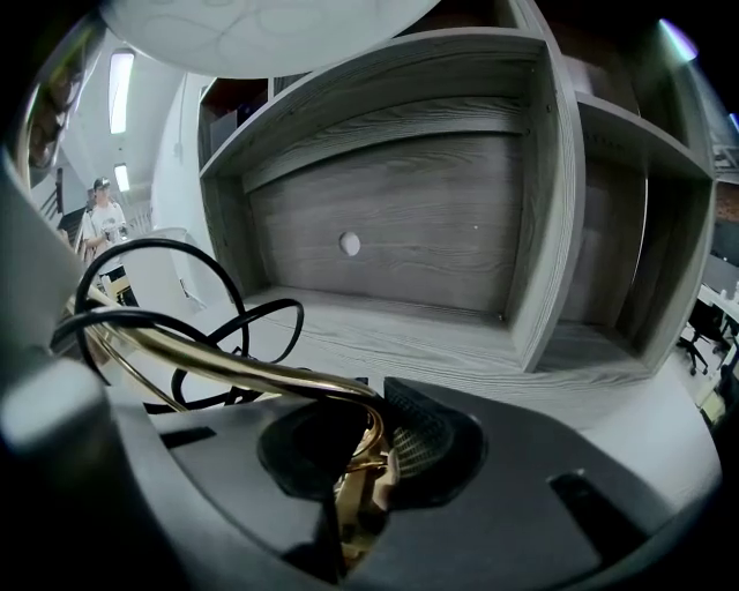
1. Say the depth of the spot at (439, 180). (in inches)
8.8 inches or so.
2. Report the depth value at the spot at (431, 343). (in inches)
It's 8.4 inches away.
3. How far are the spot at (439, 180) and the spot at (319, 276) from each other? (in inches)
About 12.4 inches, straight-line.
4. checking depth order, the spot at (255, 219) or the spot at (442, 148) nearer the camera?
The spot at (442, 148).
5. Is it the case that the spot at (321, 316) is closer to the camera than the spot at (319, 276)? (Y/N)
Y
